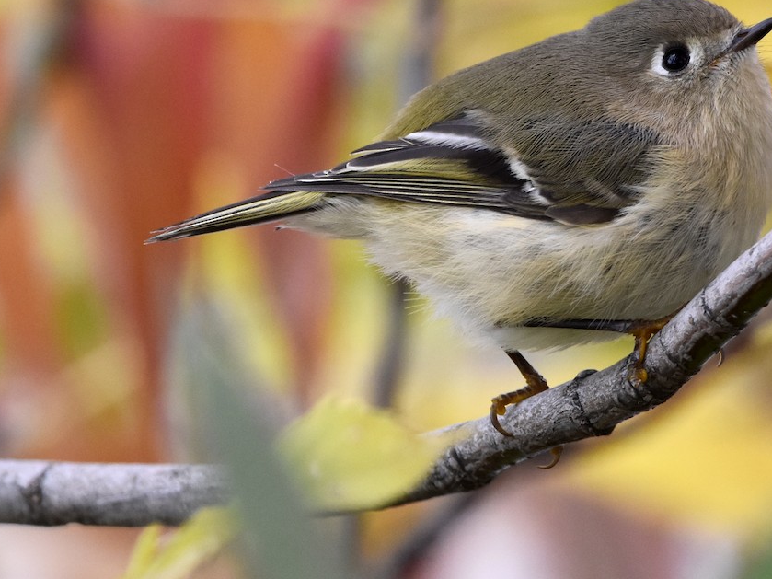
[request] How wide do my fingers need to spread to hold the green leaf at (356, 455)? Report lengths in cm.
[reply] 1.4 cm.
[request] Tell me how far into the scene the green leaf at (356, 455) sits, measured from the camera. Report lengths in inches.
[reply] 9.5 in.
